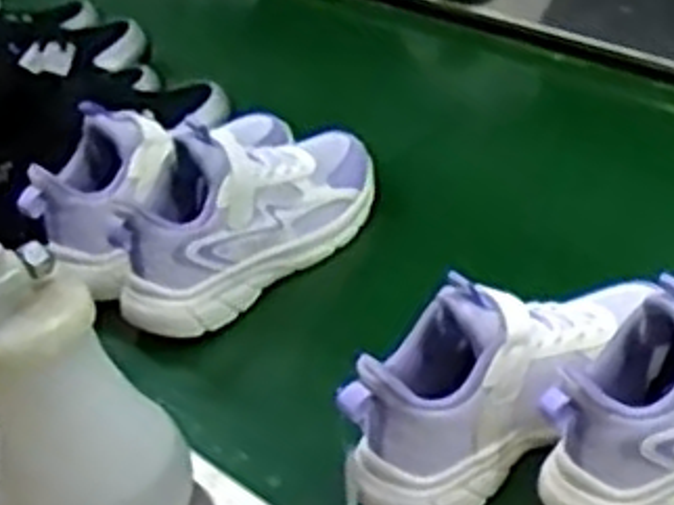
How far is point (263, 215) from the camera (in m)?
0.883
